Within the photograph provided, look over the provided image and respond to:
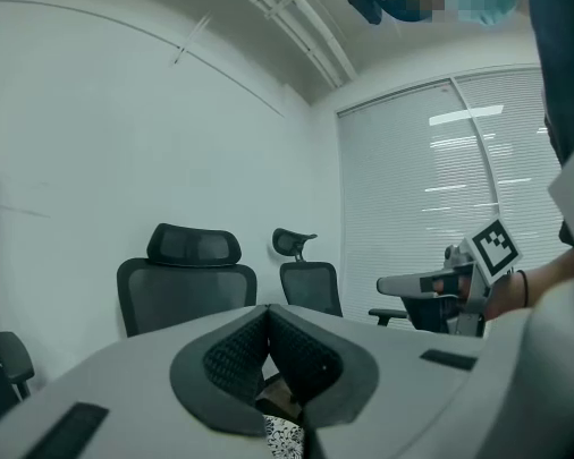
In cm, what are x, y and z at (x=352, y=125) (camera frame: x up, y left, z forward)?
(90.1, -59.1, 133.4)

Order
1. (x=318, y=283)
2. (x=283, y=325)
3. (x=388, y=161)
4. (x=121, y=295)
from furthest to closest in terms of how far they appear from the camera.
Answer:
1. (x=388, y=161)
2. (x=318, y=283)
3. (x=121, y=295)
4. (x=283, y=325)

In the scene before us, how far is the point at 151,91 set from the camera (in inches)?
19.85

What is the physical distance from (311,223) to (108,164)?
1341mm

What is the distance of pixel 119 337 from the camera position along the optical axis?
0.42 metres

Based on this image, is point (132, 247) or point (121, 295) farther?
point (132, 247)

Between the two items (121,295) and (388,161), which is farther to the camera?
(388,161)

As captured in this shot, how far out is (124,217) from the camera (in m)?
0.47

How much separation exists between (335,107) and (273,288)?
1688 mm

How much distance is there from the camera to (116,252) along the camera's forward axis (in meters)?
0.45

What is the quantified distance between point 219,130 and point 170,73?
423mm

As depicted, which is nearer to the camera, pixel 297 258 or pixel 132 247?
pixel 132 247

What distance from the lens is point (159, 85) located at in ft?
1.73

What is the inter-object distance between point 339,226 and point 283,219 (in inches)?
18.00

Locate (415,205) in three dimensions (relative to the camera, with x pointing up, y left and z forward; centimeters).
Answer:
(14.8, -85.8, 101.9)

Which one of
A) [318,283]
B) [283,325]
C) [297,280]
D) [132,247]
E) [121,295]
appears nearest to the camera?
[283,325]

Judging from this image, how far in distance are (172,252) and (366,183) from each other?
130.5 centimetres

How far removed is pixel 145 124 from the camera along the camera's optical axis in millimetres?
512

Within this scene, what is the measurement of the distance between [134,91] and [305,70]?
204.6cm

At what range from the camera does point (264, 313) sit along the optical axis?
0.332ft

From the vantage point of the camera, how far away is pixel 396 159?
43.74 inches

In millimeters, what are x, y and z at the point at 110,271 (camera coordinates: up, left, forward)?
(-164, 631, 428)

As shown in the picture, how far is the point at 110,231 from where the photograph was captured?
43.5cm
